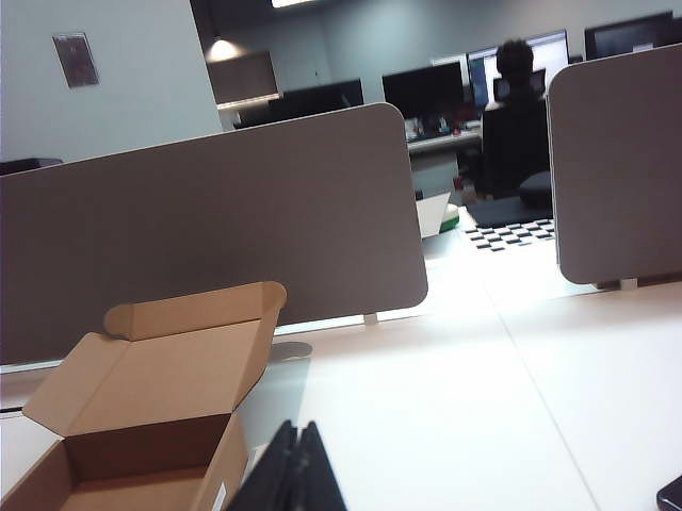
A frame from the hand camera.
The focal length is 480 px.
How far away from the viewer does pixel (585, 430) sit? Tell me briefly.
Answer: 48.1cm.
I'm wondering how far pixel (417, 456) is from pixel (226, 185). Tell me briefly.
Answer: I'd say 46.4cm.
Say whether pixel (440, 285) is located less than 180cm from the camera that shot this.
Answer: Yes
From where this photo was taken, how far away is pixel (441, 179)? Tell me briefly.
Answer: Estimated at 397.6cm.
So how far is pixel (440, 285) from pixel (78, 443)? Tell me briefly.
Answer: About 61.8cm.
